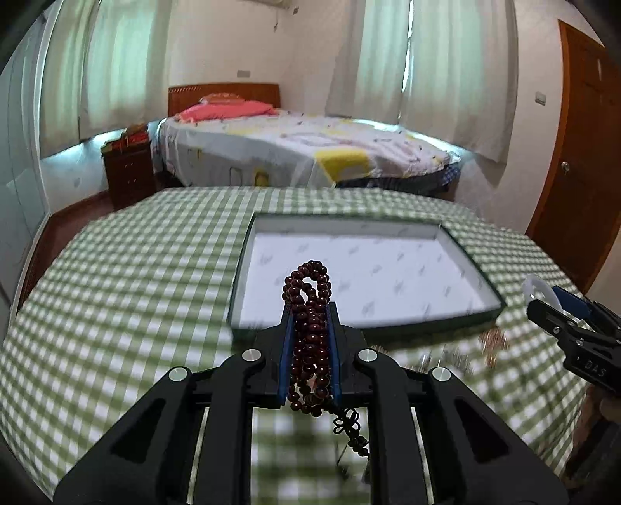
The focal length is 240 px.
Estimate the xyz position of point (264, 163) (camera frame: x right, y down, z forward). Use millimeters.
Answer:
(-150, -280, 723)

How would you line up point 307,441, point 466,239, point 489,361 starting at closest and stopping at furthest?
point 307,441
point 489,361
point 466,239

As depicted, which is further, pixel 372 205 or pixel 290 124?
pixel 290 124

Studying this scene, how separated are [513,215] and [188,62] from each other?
3.206m

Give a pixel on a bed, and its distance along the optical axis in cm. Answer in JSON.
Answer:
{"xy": [295, 152], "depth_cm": 62.4}

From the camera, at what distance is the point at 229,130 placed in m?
0.955

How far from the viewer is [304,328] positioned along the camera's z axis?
111mm

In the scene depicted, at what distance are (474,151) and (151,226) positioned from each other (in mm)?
1865

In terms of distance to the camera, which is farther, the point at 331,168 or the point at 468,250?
the point at 331,168

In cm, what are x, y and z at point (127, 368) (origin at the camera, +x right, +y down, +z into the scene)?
(-18.1, 11.6, 16.2)

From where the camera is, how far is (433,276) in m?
0.321

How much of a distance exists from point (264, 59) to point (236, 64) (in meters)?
0.393

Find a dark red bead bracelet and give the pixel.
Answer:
(309, 307)

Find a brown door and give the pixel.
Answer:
(582,155)

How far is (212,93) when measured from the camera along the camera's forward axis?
6.417ft

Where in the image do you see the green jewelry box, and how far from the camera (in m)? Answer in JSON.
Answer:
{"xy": [427, 324], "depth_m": 0.218}

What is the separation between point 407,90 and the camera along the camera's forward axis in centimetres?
148.9

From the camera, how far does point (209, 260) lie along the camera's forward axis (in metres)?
0.313

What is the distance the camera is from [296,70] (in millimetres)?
2196

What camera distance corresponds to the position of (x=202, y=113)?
1646mm

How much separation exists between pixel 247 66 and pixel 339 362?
3.043m
